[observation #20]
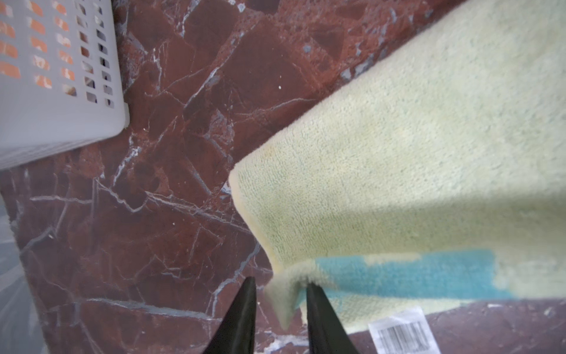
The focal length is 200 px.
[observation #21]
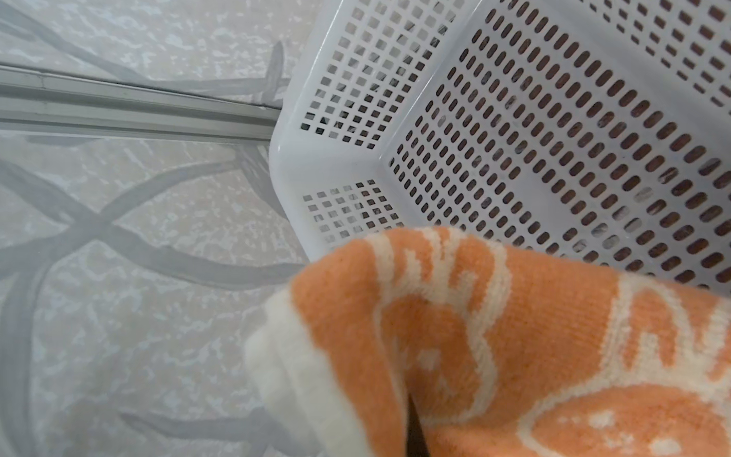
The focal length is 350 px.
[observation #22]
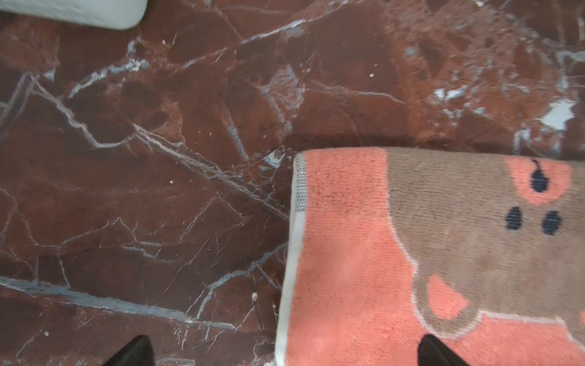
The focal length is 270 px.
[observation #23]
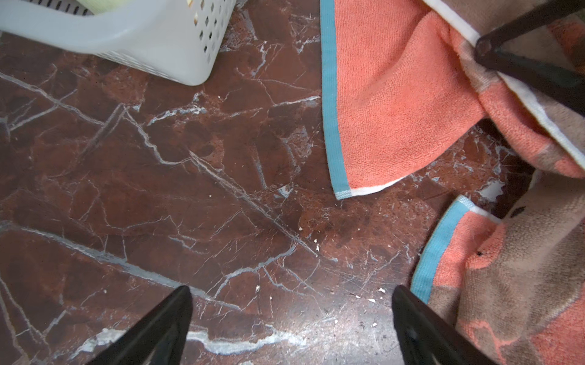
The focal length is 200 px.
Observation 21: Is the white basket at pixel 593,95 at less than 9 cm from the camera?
no
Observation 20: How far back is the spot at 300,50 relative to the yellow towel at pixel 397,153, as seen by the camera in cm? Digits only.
2.2
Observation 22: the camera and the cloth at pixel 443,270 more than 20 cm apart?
no
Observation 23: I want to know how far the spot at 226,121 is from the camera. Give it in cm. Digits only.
18.6
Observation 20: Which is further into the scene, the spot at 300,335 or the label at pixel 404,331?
spot at 300,335
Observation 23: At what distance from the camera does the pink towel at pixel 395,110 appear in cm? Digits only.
17.1
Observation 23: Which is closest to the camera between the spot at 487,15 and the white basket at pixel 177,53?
white basket at pixel 177,53
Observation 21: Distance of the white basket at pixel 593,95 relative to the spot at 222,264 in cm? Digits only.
34.1
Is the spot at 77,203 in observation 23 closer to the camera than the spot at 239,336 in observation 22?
no
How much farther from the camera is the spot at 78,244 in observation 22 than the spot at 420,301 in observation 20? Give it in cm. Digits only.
6.0
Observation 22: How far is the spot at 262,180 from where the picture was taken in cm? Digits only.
16.8
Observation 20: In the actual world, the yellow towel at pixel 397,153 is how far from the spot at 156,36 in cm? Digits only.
20.8
